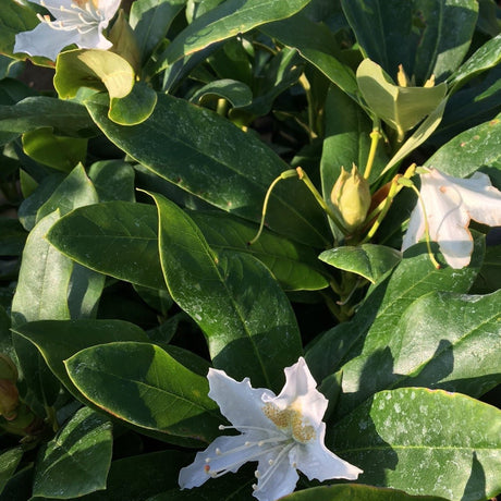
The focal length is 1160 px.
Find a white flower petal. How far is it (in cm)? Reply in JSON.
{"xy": [216, 460], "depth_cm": 44.2}
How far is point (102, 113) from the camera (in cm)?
50.6
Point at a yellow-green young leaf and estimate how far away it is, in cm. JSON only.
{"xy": [396, 97], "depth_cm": 49.2}
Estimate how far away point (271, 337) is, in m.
0.465
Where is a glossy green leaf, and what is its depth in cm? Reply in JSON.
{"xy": [217, 165], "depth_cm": 51.6}
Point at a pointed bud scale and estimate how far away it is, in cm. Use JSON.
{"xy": [351, 198], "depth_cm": 49.3}
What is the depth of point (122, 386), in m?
0.431
